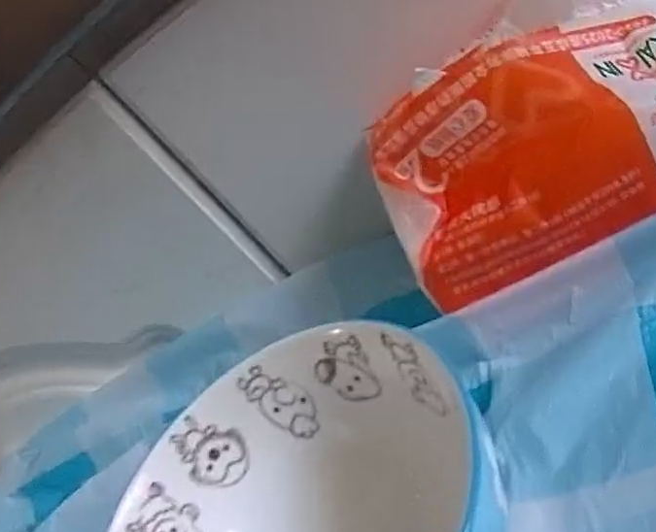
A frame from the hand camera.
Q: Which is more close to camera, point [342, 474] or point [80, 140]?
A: Point [342, 474]
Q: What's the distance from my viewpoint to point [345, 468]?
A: 210 mm
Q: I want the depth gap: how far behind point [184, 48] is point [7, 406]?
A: 110 mm
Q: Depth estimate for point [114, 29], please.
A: 265 mm
